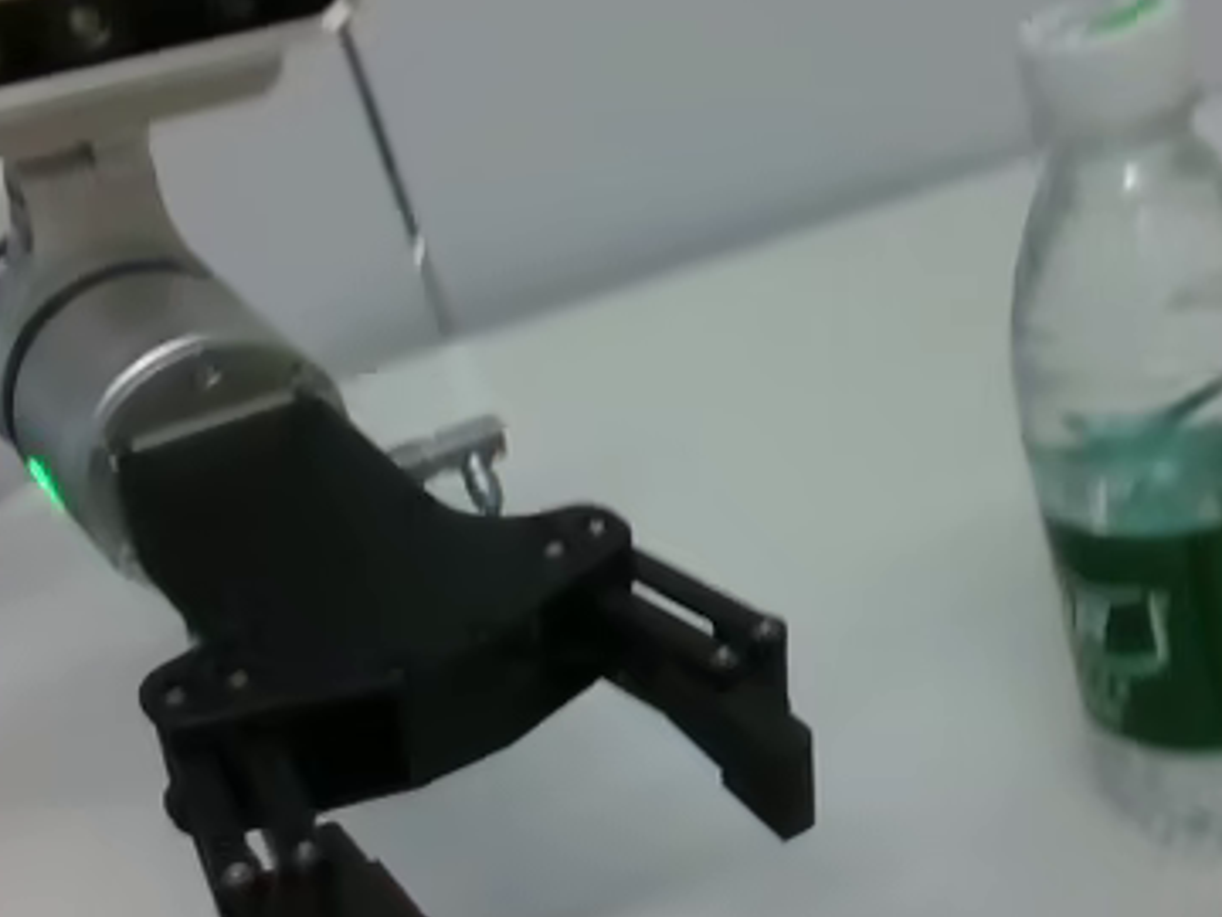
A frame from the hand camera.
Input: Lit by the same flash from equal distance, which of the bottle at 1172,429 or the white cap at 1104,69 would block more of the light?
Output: the bottle
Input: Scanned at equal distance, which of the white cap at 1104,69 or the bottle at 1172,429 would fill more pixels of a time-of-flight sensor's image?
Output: the bottle
